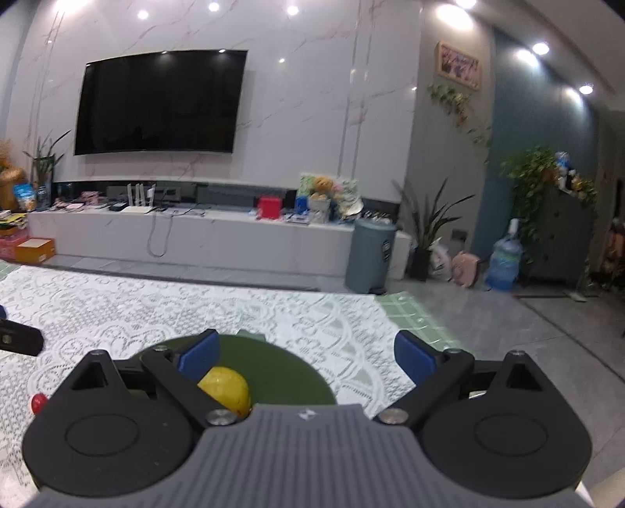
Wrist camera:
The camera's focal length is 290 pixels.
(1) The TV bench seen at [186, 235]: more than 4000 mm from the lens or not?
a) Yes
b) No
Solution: b
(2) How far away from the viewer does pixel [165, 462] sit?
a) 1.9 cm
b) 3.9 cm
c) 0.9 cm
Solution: b
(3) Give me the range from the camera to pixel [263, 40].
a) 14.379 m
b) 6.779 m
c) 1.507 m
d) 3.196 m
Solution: c
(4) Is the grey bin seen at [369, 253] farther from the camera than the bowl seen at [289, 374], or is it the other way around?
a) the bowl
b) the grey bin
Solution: b
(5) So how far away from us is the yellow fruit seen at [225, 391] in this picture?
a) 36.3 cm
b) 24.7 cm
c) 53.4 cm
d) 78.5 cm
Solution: b
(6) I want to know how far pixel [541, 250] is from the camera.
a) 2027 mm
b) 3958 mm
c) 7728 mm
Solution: a
